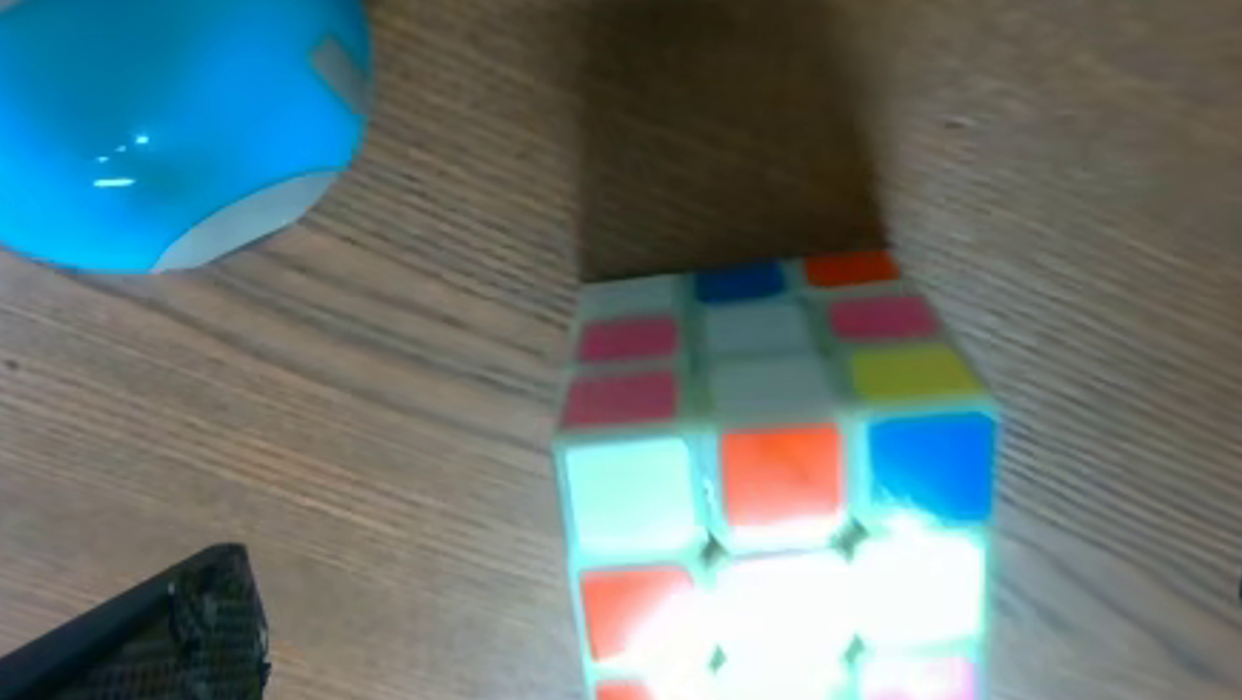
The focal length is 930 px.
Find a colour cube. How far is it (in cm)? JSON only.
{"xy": [778, 510], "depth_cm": 11.8}
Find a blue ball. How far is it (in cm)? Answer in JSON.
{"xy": [92, 21], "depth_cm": 9.8}
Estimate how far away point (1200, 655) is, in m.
0.199
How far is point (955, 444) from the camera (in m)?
0.116
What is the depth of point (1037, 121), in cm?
16.0
